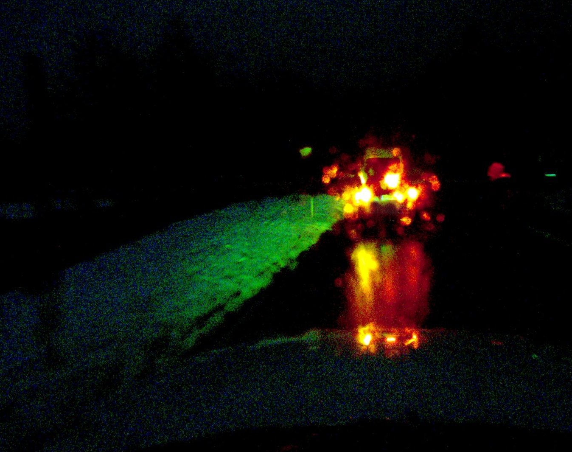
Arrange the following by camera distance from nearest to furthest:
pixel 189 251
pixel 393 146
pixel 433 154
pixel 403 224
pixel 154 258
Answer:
1. pixel 154 258
2. pixel 189 251
3. pixel 403 224
4. pixel 393 146
5. pixel 433 154

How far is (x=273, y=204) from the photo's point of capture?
16.3 metres

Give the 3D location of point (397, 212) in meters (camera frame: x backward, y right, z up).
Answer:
(-10.71, 2.93, 0.30)

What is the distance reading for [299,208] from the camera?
15.0 meters

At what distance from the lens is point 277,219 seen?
38.7 ft

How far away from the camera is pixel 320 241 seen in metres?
9.37

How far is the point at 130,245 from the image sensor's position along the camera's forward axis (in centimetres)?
943

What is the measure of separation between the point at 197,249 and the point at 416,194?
5.81m

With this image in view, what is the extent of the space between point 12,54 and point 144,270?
143 inches

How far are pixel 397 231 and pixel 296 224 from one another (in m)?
2.65

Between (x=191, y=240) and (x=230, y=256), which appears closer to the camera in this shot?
(x=230, y=256)

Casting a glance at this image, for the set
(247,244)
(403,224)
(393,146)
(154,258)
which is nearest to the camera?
(154,258)

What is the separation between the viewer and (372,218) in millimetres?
10945

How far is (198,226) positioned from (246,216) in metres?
2.12

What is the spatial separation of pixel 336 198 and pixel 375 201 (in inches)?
341

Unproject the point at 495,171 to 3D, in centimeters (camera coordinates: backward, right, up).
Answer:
(-2774, 1524, 377)

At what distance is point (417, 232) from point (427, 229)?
1.49 feet

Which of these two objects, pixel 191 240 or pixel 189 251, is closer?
pixel 189 251

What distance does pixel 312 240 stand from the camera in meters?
9.06

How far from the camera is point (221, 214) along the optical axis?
13887 mm

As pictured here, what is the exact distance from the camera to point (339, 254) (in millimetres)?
7695

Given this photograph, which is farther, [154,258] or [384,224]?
[384,224]

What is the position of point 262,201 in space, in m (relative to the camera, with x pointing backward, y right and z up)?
(-18.02, -0.95, 1.02)
